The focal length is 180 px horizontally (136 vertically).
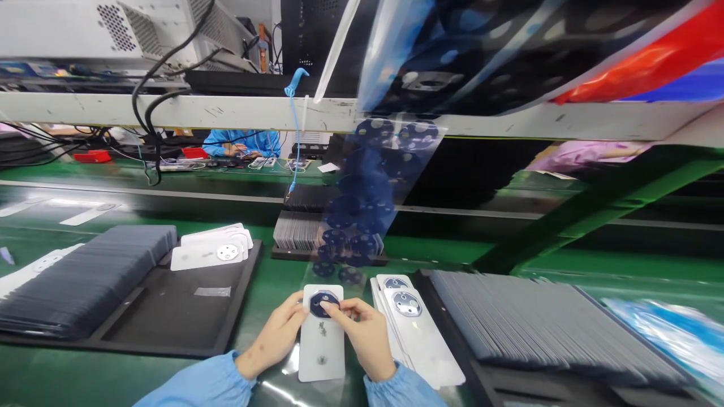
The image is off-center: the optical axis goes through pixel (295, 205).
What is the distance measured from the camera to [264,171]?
1.105m

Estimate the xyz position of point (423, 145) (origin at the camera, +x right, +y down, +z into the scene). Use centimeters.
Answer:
(17.6, -11.0, 24.9)

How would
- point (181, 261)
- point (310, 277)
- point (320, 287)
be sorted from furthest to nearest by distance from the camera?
point (181, 261) → point (310, 277) → point (320, 287)

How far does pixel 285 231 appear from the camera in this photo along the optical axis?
481mm

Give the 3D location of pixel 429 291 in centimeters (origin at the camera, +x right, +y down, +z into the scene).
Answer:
(29.3, 24.7, 39.5)

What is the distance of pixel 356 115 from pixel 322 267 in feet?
1.235

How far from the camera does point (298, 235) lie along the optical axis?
18.55 inches

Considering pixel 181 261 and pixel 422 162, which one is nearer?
pixel 422 162

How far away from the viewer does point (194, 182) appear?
114.2 cm

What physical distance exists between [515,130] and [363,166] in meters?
0.198

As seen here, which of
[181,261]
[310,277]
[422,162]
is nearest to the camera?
[422,162]

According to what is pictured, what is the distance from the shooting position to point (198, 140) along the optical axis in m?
1.550

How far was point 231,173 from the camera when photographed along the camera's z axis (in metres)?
1.105

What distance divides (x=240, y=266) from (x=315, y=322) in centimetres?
22.4

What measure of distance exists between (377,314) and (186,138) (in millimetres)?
1942

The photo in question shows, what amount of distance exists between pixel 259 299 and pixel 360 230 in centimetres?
29.6

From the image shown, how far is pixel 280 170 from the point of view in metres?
1.098

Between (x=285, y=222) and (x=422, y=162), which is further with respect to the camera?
(x=285, y=222)

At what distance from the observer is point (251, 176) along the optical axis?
1137 mm

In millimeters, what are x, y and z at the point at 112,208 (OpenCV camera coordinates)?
(-735, 11, 729)

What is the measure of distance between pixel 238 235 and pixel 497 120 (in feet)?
1.861

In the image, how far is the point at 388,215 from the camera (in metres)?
0.328
